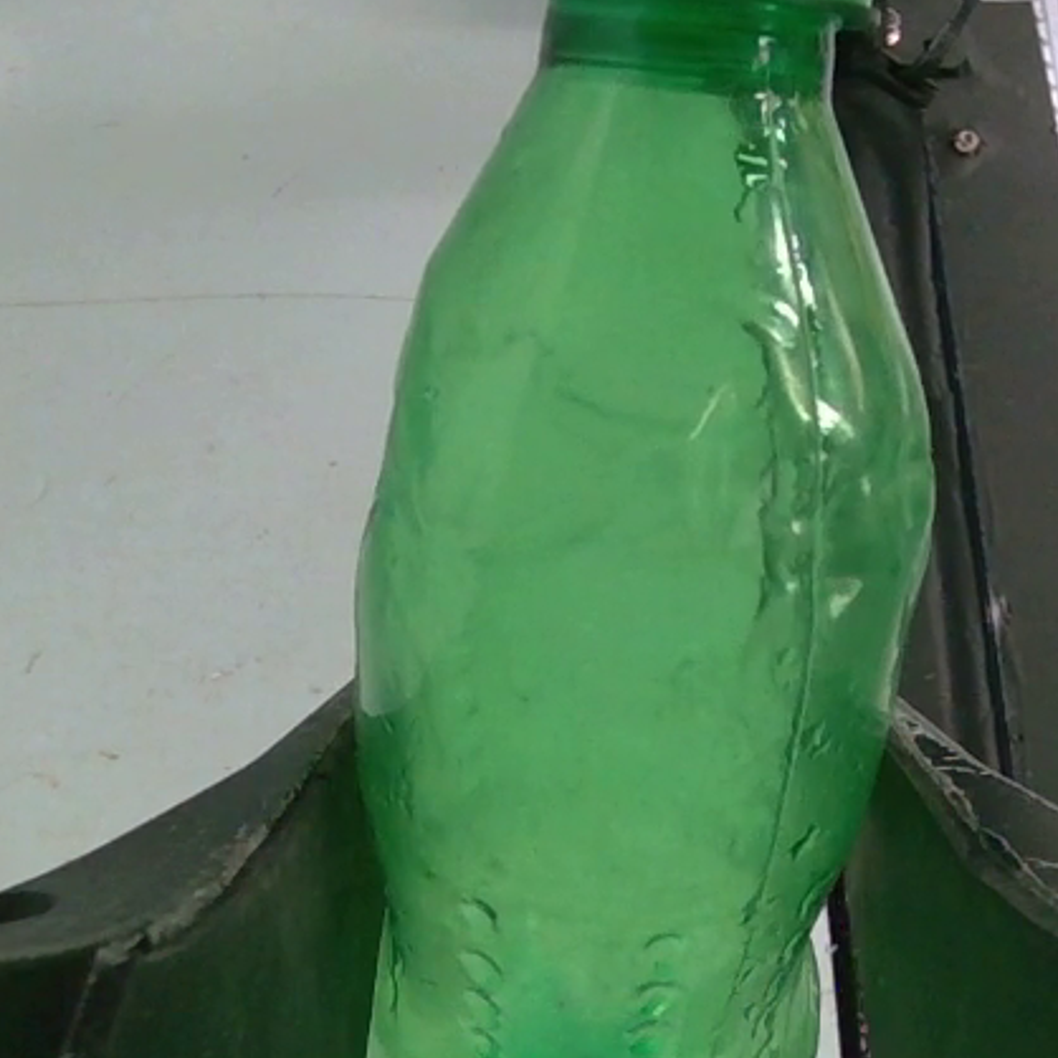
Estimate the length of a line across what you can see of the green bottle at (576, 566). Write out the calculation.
Real size ≈ 5.4 cm
Edge pixels: (360, 566), (922, 566)
Size in the image = 922 - 360 = 562 px
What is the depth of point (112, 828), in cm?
32.0
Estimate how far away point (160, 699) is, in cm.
33.1
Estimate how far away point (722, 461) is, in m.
0.088
